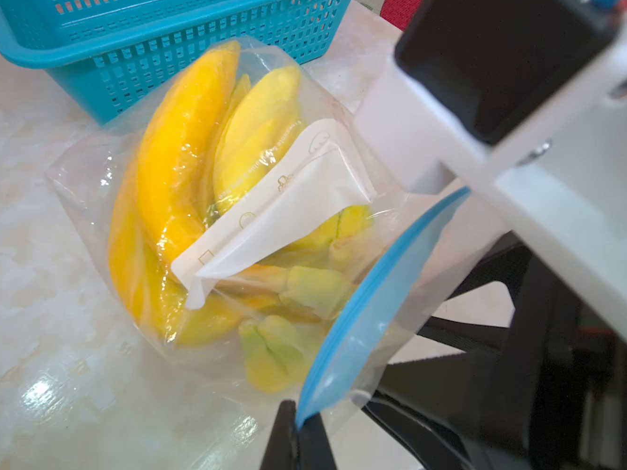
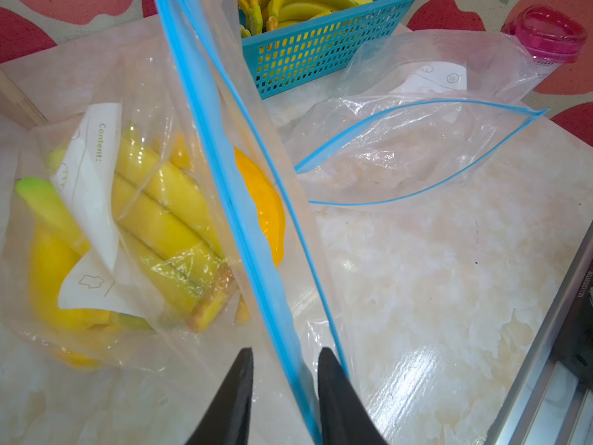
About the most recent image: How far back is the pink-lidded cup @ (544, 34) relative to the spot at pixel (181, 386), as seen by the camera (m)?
0.114m farther.

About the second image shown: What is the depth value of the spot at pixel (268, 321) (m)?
0.073m from the camera.

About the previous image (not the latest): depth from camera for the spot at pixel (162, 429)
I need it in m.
Its depth is about 0.204m.

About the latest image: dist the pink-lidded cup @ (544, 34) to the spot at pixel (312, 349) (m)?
Around 0.461m, point to point.

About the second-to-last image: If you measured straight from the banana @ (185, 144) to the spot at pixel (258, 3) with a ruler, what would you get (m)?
Straight line: 0.177m.

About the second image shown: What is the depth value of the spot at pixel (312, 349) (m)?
The spot at pixel (312, 349) sits about 0.239m away.

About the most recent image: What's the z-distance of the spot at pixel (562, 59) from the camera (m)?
About 0.336m.

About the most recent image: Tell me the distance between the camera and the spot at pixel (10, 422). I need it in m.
Approximately 0.188m.

